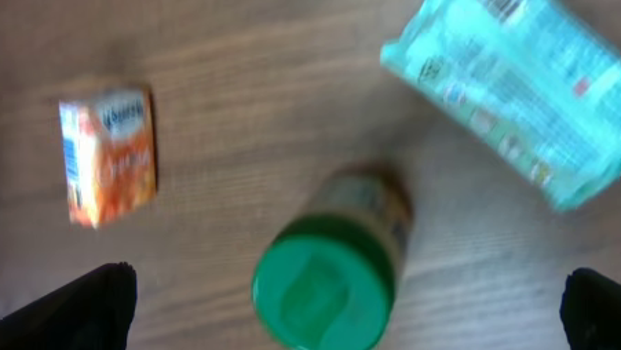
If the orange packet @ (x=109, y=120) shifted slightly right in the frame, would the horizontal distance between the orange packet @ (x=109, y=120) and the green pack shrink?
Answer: yes
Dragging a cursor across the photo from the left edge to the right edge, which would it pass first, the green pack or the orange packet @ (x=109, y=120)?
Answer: the orange packet
